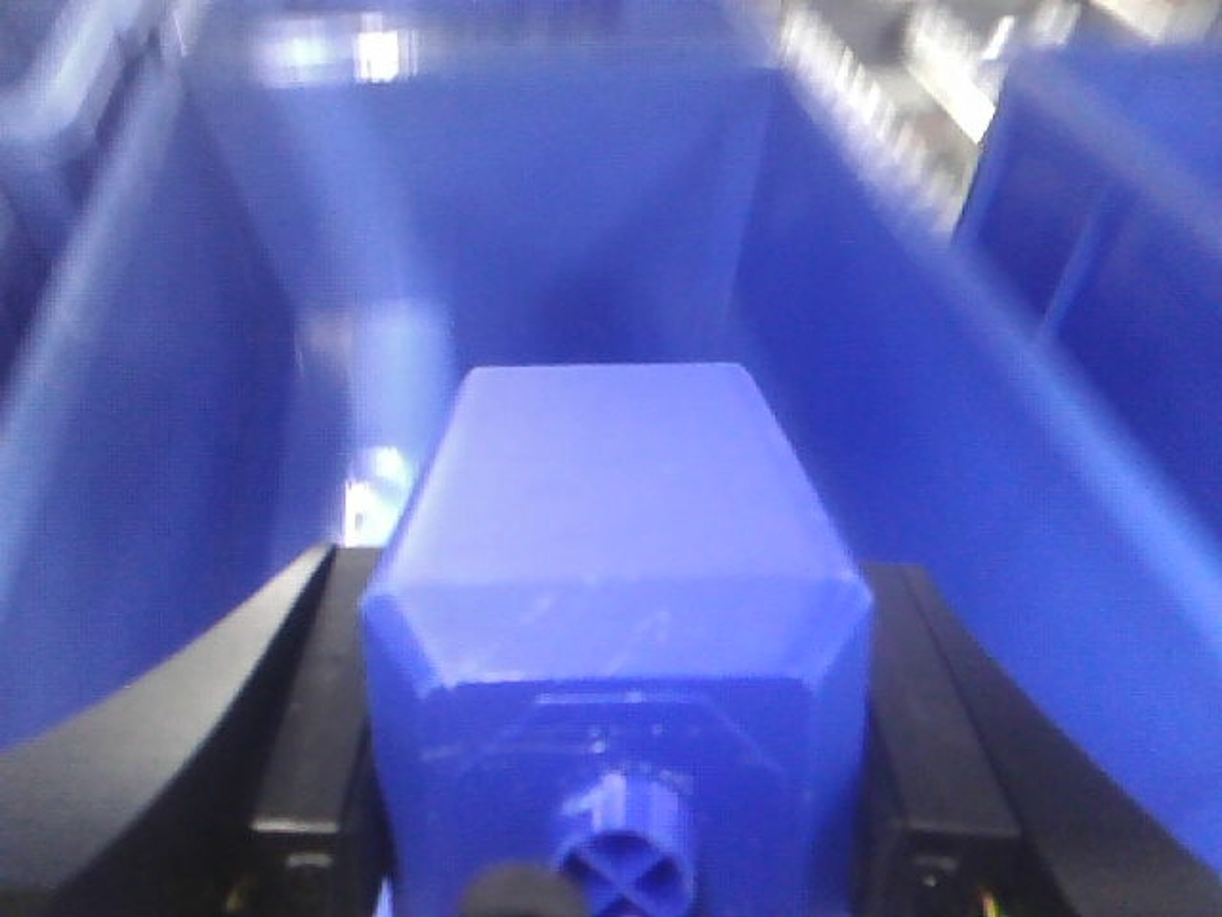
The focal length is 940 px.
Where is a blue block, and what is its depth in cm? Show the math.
Position in the image: (617, 600)
Opposite edges: (367, 640), (865, 640)
Size in the image = 865 − 367 = 498 px
Real size ≈ 4.1 cm
Depth = focal length × real size ÷ size in the image = 940 × 4.1 ÷ 498 = 7.7 cm
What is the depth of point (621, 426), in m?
0.108
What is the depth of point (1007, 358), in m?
0.350
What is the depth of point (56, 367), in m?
0.324
